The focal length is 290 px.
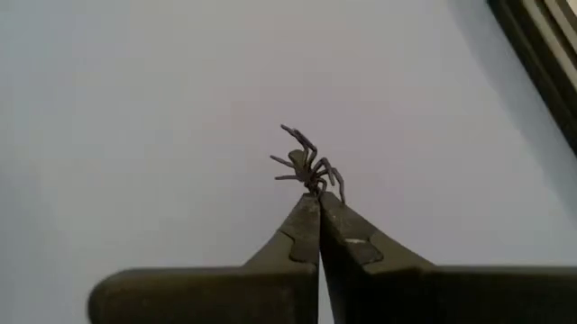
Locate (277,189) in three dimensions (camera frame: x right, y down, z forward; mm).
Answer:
(-6, 15, 159)

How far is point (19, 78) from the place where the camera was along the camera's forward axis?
0.162 m

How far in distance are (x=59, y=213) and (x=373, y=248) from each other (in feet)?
0.530

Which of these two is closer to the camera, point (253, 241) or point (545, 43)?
point (253, 241)

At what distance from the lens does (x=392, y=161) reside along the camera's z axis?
16.6cm

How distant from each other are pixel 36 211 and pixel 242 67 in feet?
0.436

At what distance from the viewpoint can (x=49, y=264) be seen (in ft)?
0.477

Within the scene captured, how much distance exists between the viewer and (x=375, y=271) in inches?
2.21

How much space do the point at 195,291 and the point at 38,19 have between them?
0.215 metres

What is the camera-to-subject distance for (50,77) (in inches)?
6.42

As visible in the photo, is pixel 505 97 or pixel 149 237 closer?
pixel 149 237

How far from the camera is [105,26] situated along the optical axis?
6.73 inches

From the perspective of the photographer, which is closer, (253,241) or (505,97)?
(253,241)

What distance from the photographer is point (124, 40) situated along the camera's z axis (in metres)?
0.170

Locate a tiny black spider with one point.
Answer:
(306,164)

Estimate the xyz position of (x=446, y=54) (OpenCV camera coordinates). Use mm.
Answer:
(100, -67, 182)

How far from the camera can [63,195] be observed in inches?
5.97

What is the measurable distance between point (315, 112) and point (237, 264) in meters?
0.093
